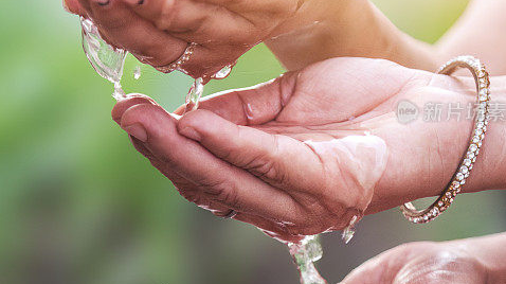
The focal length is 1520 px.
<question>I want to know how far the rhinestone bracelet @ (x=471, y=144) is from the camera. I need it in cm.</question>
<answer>Looks like 58.5 cm.</answer>
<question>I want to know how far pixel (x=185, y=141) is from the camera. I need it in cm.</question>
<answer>Looks like 52.8 cm.</answer>
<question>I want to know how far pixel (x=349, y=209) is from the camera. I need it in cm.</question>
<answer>Looks like 55.9 cm.</answer>
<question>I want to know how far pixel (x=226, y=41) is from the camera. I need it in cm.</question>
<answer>Looks like 53.5 cm.</answer>
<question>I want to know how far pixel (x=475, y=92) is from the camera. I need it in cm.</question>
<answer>Looks like 59.1 cm.</answer>
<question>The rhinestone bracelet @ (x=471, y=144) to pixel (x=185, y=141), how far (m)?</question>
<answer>Around 0.121 m.</answer>
